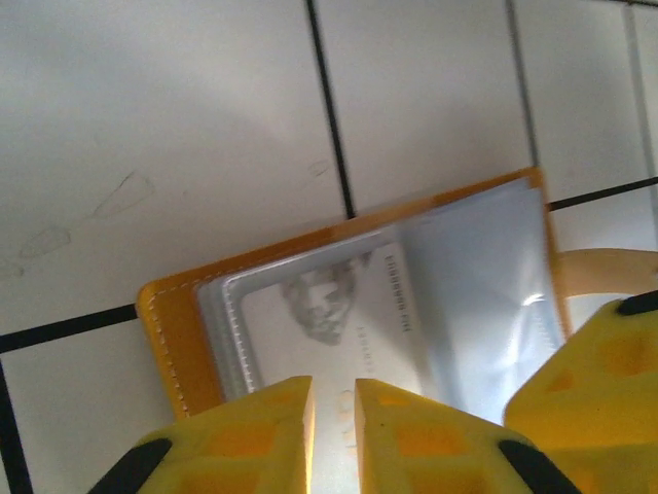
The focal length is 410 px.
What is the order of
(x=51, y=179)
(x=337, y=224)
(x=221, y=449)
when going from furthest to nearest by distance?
(x=337, y=224), (x=51, y=179), (x=221, y=449)

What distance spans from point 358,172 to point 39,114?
8.9 cm

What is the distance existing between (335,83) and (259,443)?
109 mm

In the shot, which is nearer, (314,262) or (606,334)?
(606,334)

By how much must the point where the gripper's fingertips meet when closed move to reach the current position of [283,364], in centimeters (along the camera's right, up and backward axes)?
(-1.3, 0.3, -1.7)

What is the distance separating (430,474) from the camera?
0.192ft

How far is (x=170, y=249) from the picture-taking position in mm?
108

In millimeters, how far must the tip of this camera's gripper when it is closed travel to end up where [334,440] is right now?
31

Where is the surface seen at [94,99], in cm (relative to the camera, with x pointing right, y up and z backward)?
(-5.8, 3.7, -10.0)

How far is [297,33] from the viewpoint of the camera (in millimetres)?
127

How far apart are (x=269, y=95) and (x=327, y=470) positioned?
111mm

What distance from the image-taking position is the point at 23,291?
9.3 centimetres

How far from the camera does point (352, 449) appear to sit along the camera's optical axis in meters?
0.12

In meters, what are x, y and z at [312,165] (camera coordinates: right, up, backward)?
(-0.005, 0.026, -0.128)

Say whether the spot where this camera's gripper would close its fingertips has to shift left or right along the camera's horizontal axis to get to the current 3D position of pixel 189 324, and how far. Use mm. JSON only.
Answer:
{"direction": "left", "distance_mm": 37}

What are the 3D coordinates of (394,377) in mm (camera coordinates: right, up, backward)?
(21, -40, -127)

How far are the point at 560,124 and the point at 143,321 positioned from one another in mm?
194

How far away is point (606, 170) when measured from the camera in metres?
0.20

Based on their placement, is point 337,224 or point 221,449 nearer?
point 221,449

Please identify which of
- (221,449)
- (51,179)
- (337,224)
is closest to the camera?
(221,449)

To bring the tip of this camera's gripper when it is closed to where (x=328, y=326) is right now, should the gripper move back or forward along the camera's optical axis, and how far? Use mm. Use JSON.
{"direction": "forward", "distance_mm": 23}

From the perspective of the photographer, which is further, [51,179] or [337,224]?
[337,224]

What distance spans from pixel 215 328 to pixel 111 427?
0.112ft

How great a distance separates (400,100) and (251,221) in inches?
2.81

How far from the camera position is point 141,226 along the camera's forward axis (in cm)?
10.5

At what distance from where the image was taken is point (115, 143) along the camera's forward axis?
0.10m

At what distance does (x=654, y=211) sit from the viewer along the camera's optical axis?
0.23 meters
